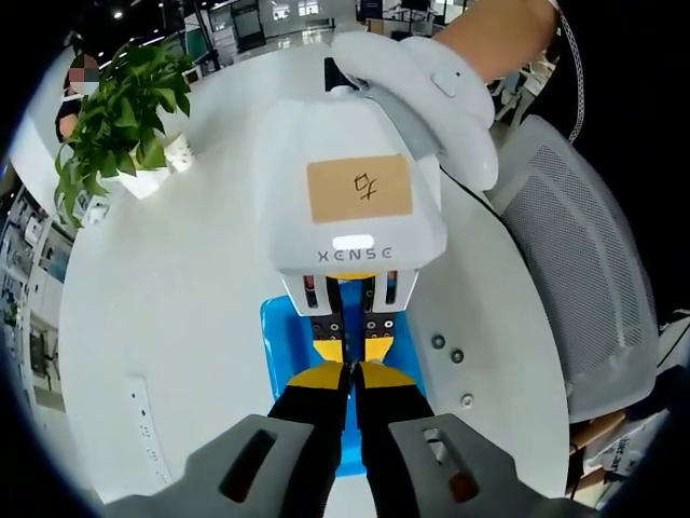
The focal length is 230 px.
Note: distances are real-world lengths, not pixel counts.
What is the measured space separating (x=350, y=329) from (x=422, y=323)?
0.249 feet

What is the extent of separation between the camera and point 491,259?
256 millimetres

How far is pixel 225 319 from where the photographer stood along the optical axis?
0.772 feet

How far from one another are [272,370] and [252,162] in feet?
1.127

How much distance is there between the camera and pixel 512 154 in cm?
25.6

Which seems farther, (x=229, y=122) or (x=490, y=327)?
(x=229, y=122)

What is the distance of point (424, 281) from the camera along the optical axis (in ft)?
0.816

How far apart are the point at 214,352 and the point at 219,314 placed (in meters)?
0.047

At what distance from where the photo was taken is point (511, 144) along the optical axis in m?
0.247

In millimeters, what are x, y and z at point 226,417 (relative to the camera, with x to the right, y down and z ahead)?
(-137, 176, 183)

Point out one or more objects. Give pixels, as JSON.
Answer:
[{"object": "mesh chair", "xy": [582, 269]}]

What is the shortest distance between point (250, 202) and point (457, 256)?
298mm

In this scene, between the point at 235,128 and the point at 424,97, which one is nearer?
the point at 424,97

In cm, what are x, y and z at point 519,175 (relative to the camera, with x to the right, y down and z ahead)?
(26.7, -13.3, 26.8)

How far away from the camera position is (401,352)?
18.9 centimetres

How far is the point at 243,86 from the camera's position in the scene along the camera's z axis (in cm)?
58.5

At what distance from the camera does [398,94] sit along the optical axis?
0.046 m

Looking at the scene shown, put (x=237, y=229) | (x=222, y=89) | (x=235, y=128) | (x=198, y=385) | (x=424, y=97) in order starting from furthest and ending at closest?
(x=222, y=89) > (x=235, y=128) > (x=237, y=229) > (x=198, y=385) > (x=424, y=97)
